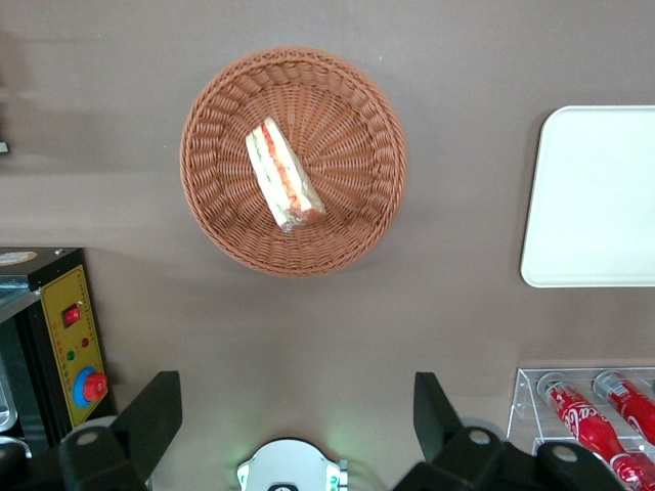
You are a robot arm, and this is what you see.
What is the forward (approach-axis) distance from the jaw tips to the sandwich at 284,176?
327 millimetres
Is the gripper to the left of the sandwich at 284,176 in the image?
No
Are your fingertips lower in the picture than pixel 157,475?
No
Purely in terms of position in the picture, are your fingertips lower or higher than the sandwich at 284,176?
Lower
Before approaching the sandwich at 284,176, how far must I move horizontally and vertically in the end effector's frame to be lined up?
Left 41 millimetres, up 88 millimetres
